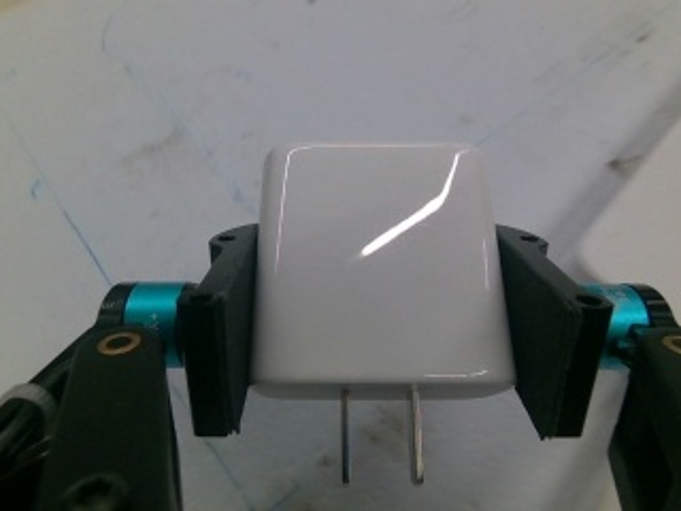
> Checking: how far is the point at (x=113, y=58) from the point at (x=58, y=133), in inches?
1.9 in
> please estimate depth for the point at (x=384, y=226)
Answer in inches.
3.8 in
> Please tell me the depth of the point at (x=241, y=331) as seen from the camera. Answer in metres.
0.084 m
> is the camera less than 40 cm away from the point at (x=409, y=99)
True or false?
True
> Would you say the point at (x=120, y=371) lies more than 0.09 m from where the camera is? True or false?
False
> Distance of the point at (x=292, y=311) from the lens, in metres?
0.091 m
